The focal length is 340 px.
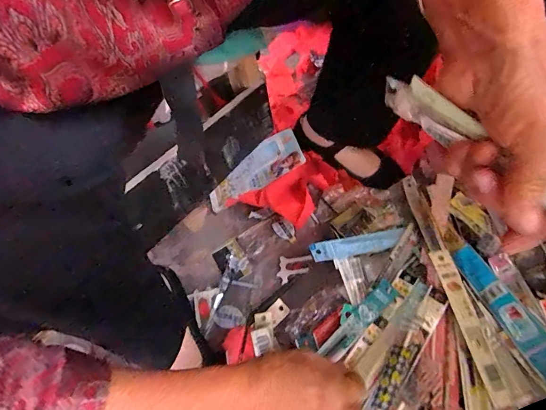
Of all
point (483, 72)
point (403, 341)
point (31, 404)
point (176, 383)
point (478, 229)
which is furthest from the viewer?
point (478, 229)

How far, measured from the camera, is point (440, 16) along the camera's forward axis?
18.9 centimetres

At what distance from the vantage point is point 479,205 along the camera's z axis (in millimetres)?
463

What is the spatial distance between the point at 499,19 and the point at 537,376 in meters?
0.366

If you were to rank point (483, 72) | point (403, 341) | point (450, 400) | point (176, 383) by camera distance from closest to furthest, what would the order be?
point (483, 72)
point (176, 383)
point (450, 400)
point (403, 341)

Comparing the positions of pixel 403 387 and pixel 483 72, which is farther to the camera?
pixel 403 387

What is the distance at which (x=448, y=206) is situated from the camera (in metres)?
0.482

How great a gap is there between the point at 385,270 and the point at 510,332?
0.158 meters

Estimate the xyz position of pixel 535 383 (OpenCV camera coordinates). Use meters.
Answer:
(0.276, 0.188, 0.336)

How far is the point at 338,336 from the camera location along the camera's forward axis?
1.349ft

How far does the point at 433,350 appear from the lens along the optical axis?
1.216 feet

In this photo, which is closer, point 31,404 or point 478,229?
point 31,404

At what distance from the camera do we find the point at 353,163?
552mm

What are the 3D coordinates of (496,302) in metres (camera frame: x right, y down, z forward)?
(0.270, 0.118, 0.389)

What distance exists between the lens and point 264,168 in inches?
22.99

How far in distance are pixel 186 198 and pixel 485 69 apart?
428 mm

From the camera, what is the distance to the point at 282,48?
2.563 ft

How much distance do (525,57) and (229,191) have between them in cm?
48.9

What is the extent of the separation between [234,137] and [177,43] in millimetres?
352

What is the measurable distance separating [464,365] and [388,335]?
0.085 meters

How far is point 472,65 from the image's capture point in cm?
17.2

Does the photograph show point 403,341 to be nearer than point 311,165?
Yes

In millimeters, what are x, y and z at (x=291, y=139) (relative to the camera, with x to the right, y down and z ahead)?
(32, -114, 587)
